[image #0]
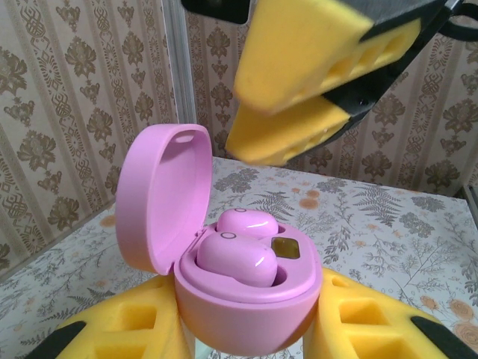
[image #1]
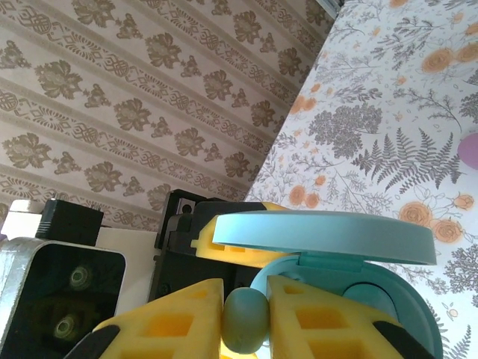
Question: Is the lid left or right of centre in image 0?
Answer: Left.

